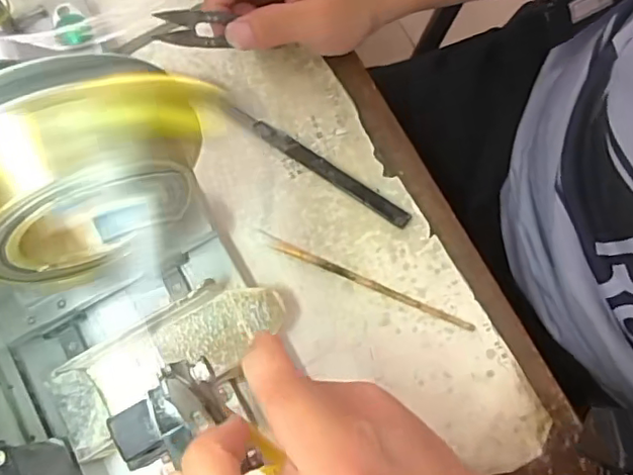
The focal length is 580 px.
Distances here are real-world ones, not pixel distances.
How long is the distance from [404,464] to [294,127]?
0.26m

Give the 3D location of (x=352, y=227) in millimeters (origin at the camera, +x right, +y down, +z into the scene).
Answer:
(24, -7, 395)

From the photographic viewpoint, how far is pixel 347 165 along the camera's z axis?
408 millimetres

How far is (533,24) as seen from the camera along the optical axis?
1.440 feet

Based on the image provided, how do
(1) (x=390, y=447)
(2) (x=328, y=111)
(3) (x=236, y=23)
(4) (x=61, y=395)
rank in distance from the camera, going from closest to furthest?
(1) (x=390, y=447), (4) (x=61, y=395), (3) (x=236, y=23), (2) (x=328, y=111)

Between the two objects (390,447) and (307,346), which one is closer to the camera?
(390,447)

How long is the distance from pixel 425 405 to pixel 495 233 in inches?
7.75

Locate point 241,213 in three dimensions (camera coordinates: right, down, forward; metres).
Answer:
(-0.052, -0.016, 0.399)

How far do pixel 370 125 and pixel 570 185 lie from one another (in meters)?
0.14

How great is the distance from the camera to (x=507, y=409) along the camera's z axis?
35.9 centimetres

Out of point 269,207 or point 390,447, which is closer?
point 390,447

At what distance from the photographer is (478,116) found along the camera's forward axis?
19.60 inches

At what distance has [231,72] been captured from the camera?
16.90 inches

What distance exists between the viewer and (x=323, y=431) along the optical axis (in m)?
0.22

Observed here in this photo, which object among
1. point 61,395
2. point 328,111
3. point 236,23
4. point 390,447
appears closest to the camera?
point 390,447

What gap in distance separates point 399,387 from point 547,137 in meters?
0.21

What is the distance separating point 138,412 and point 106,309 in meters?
0.14

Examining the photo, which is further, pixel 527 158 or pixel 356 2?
pixel 527 158

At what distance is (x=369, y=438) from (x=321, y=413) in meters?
0.02

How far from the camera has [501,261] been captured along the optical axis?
500mm

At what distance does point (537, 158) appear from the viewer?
1.409 ft

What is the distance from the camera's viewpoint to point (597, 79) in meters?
0.36

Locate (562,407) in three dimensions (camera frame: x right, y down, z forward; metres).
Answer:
(0.152, 0.105, 0.358)
